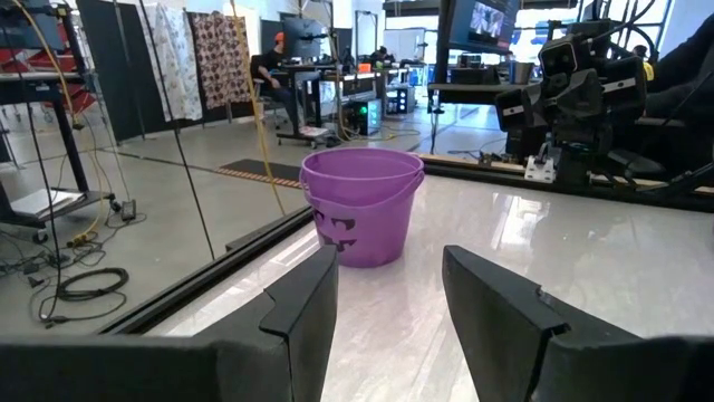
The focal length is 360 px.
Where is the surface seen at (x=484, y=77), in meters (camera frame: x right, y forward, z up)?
(0.479, 1.384, 0.488)

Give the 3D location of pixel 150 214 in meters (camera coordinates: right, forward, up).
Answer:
(-1.569, 2.684, -0.077)

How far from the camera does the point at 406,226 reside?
1.442 feet

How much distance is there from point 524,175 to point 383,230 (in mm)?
405

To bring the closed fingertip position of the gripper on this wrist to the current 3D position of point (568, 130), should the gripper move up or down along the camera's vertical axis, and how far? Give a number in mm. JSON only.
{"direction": "up", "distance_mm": 146}

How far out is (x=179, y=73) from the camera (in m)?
4.299

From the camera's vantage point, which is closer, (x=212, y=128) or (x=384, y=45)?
(x=384, y=45)

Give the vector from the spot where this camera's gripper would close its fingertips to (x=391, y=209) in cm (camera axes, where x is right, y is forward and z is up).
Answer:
(2.4, 29.1, 1.4)

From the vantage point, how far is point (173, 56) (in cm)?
420.9

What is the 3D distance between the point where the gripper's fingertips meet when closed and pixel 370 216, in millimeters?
285

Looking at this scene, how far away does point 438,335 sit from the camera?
0.317 m

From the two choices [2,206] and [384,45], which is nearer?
[2,206]

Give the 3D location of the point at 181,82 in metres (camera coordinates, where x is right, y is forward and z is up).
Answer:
(-2.163, 4.343, 1.481)

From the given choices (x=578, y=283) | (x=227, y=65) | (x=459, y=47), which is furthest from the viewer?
(x=227, y=65)

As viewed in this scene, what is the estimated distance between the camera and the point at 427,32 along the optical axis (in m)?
3.669

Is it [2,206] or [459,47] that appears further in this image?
[2,206]

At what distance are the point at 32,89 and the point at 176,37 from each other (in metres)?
2.367

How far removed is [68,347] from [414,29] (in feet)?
13.677

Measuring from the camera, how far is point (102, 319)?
5.320 ft

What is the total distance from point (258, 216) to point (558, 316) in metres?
2.673

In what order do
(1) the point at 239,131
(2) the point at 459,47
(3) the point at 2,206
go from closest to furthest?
(2) the point at 459,47, (3) the point at 2,206, (1) the point at 239,131

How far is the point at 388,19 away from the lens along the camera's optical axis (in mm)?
4067

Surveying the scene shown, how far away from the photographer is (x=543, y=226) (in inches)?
19.98

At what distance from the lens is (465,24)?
1.390 m

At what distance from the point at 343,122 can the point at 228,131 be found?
1803 millimetres

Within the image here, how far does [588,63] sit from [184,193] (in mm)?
3169

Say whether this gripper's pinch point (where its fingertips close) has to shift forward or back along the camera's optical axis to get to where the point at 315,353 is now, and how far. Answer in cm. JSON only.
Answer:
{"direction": "back", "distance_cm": 3.4}
